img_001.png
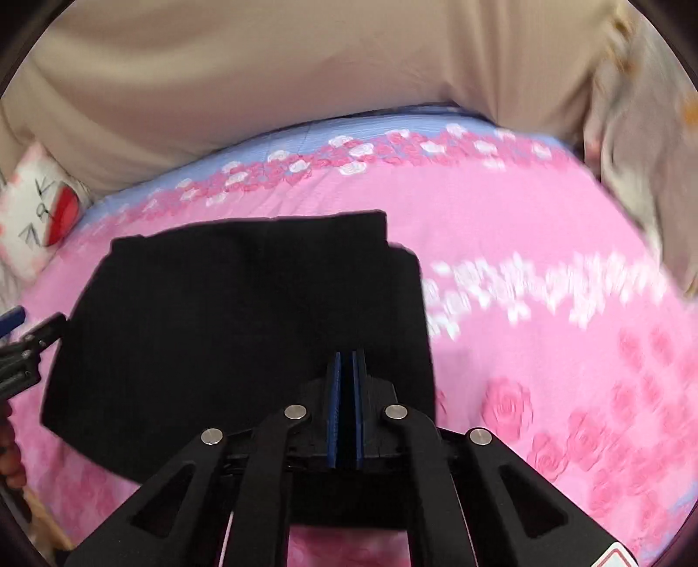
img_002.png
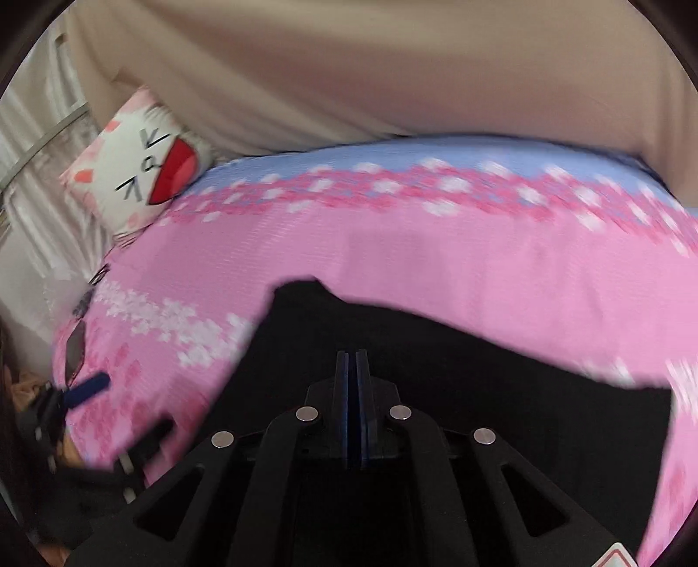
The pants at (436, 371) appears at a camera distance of 158 millimeters.
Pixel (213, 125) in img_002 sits 475 millimeters from the camera.
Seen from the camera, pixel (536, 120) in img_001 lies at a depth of 319 millimeters.
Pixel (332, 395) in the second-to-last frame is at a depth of 89 millimeters.
